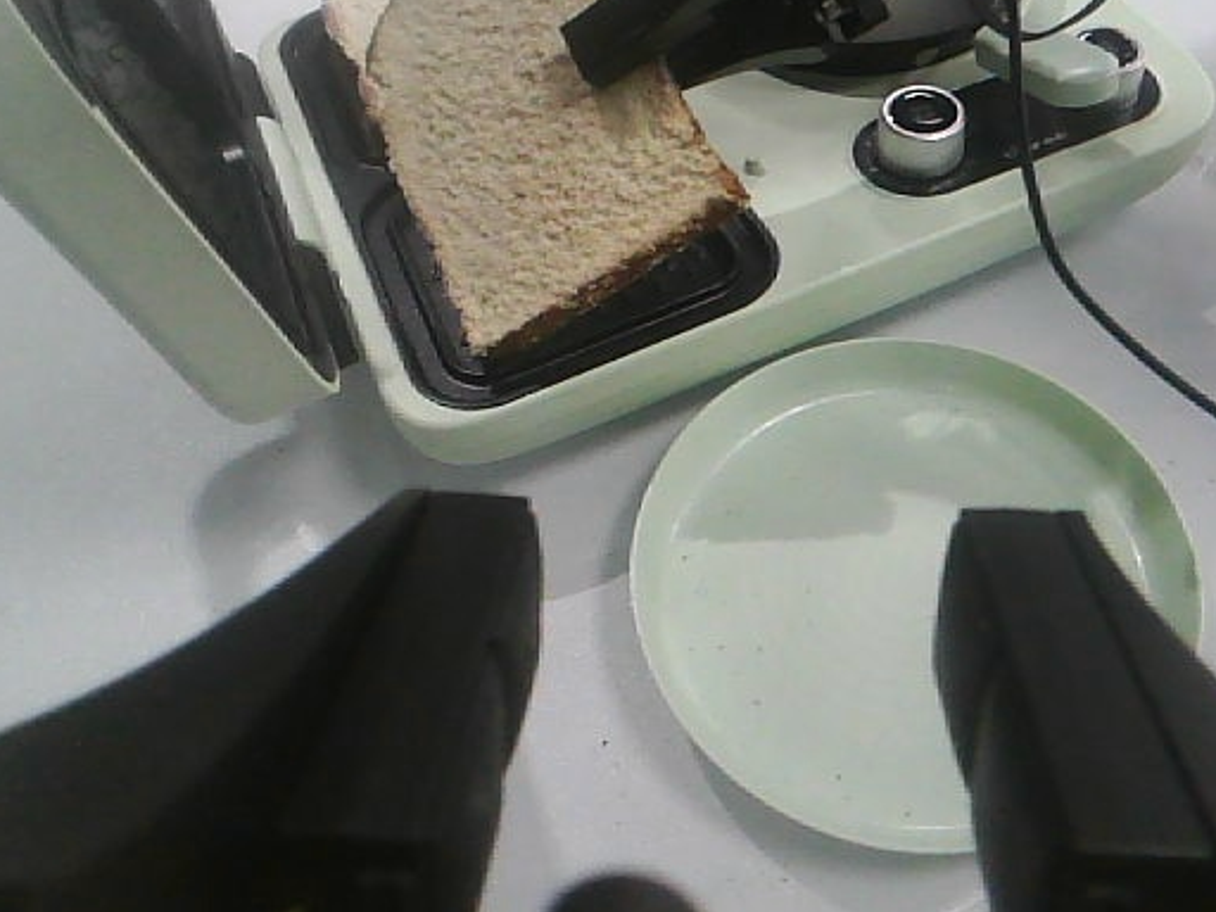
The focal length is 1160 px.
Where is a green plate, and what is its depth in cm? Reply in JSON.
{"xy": [801, 507], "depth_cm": 41.5}
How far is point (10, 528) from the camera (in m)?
0.428
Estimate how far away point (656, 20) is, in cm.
34.7
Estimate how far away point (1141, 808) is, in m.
0.075
